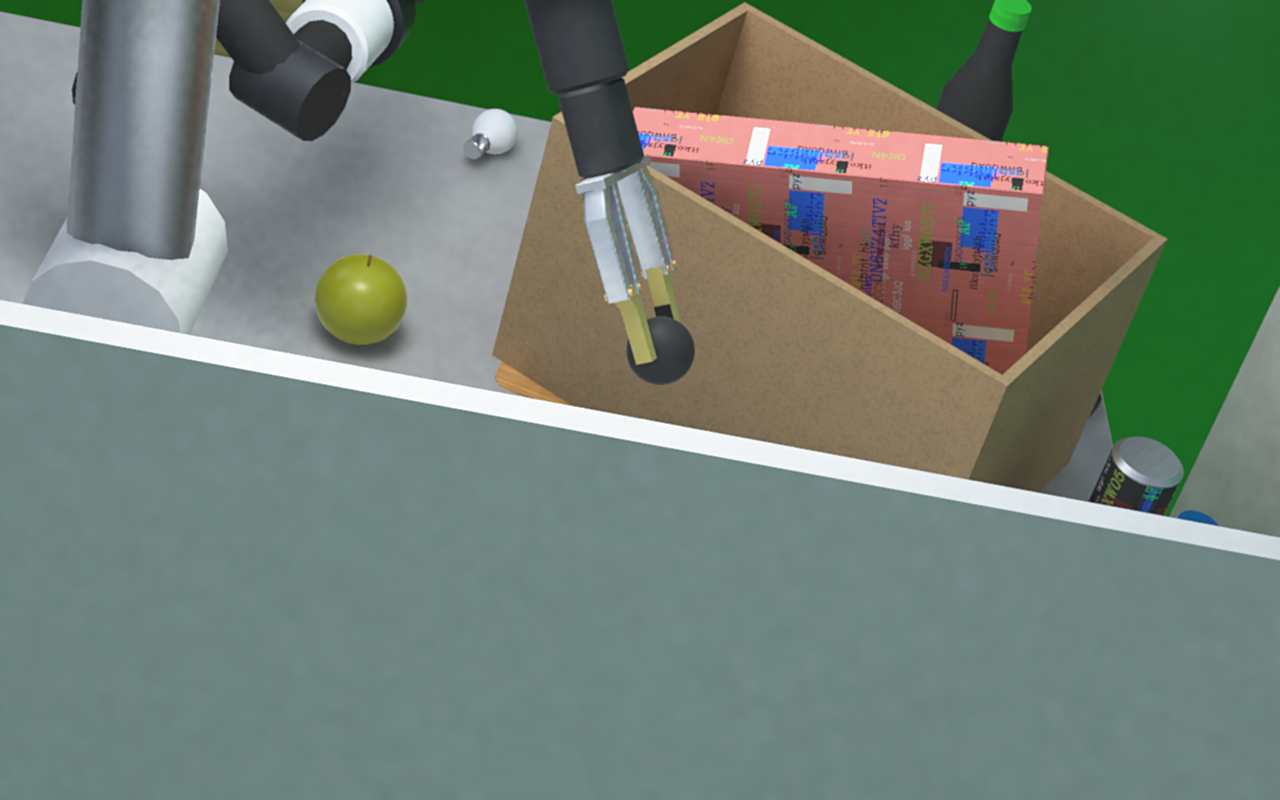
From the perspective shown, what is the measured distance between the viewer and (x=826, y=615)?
1.56 m

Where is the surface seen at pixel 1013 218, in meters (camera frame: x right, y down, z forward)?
(0.259, -0.126, 1.875)

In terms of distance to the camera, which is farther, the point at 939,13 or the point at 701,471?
the point at 939,13

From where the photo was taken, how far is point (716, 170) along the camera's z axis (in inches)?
74.51

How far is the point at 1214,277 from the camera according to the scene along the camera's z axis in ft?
12.19

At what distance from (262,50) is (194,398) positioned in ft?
1.51

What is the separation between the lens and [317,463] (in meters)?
1.49

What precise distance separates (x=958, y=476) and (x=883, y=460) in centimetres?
5.8

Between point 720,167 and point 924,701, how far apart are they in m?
0.46

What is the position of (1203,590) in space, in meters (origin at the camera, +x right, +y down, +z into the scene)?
(0.323, 0.109, 1.550)

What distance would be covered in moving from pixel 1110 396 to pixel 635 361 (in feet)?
6.18

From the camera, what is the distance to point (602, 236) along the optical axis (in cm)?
162.4

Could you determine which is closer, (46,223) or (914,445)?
(914,445)

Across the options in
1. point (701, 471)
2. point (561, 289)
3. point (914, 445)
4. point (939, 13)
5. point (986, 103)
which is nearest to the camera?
point (701, 471)

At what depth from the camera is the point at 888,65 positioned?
3.95 metres

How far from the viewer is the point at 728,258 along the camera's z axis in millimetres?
1878

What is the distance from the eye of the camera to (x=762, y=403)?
6.289ft
